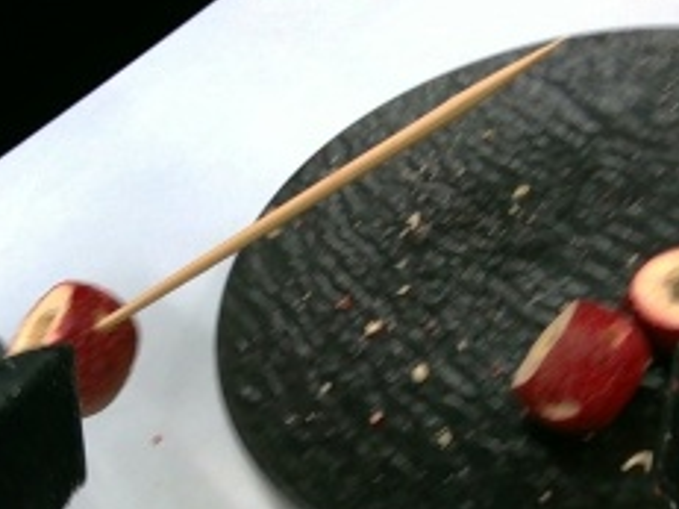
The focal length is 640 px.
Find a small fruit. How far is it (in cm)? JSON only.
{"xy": [589, 357], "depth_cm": 13.9}
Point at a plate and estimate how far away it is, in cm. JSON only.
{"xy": [674, 136], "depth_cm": 20.3}
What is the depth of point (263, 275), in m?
0.232
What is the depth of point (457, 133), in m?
0.245
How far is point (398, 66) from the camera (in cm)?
33.1
